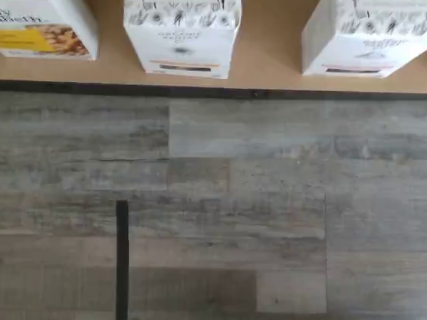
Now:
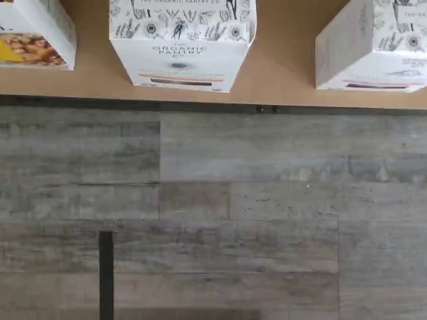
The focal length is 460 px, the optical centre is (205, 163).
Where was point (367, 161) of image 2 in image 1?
[351, 140]
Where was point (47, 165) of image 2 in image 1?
[73, 144]
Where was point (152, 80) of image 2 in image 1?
[160, 66]
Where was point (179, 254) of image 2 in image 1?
[185, 221]
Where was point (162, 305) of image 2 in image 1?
[170, 265]
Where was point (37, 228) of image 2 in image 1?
[63, 197]
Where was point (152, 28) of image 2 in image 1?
[157, 17]
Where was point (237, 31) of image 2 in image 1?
[225, 19]
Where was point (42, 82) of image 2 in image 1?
[69, 70]
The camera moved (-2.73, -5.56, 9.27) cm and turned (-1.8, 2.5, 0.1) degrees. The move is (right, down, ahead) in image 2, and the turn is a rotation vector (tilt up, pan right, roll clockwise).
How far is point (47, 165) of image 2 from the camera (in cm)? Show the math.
Same point in image 1: (73, 144)
Lens distortion: small
Corrected for the turn = (73, 144) rotated by (1.8, -2.5, -0.1) degrees = (51, 129)
Shift in y = 129 - 165 = -36 px
Pixels from centre = 129 - 163 = -34 px
Depth = (focal length * move down - pixels from centre * move ahead) / shift = (460 * (-5.56) - (-34) * 9.27) / (-36) = (-2557.6 - (-315.18)) / (-36) = -2242.42 / (-36) = 62.3 cm
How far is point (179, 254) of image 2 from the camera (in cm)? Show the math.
Same point in image 1: (185, 221)
Lens distortion: small
Corrected for the turn = (185, 221) rotated by (1.8, -2.5, -0.1) degrees = (165, 207)
Shift in y = 207 - 254 = -47 px
Pixels from centre = 207 - 163 = 44 px
Depth = (focal length * move down - pixels from centre * move ahead) / shift = (460 * (-5.56) - 44 * 9.27) / (-47) = (-2557.6 - 407.88) / (-47) = -2965.48 / (-47) = 63.1 cm
